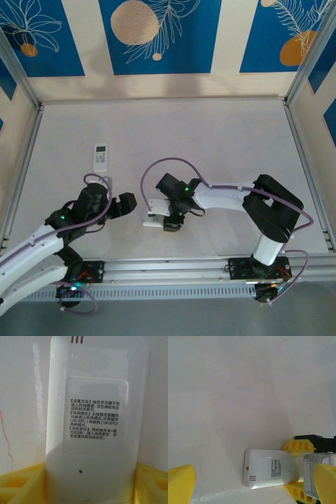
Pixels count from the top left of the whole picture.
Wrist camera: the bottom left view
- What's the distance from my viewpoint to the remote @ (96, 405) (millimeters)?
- ~72 millimeters
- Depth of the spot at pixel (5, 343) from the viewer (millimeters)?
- ~91 millimeters
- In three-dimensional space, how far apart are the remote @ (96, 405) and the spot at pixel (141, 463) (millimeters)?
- ~49 millimeters
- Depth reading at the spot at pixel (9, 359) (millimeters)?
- ~91 millimeters
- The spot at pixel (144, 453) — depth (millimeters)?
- ~90 millimeters
